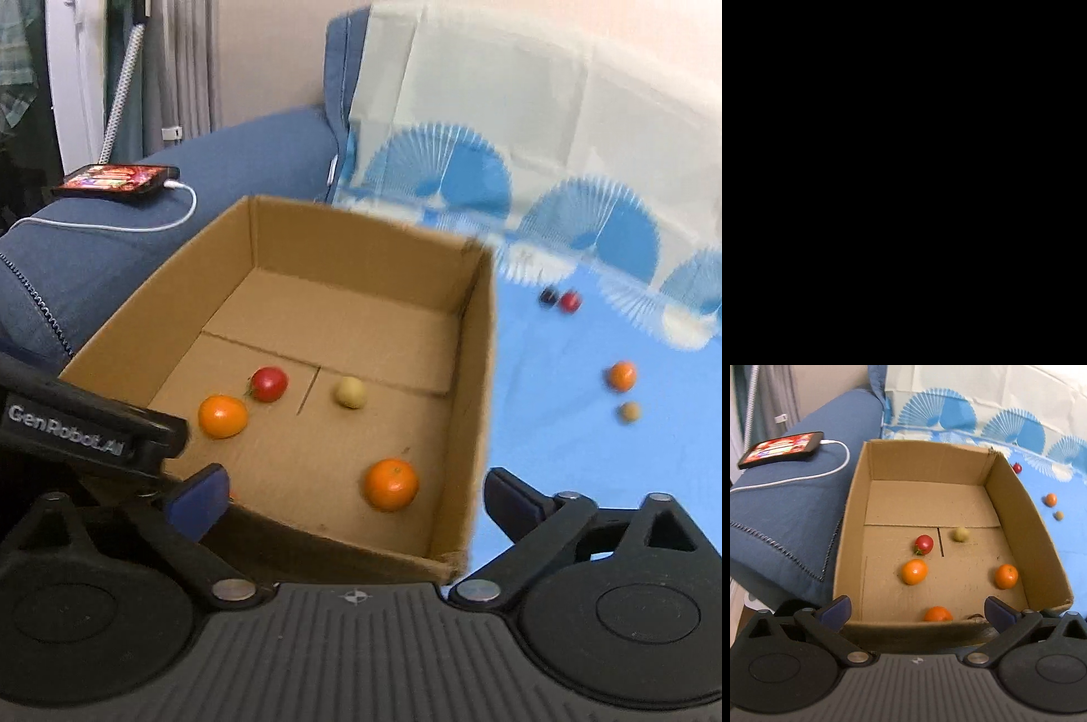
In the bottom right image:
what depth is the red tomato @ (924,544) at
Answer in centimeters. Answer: 32.6cm
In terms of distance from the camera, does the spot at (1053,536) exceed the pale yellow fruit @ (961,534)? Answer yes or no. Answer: yes
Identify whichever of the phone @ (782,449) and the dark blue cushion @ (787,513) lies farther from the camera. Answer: the phone
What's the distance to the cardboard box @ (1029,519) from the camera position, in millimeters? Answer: 293mm
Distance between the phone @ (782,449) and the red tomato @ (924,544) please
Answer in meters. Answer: 0.292m
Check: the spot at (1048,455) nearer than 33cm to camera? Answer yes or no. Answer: no
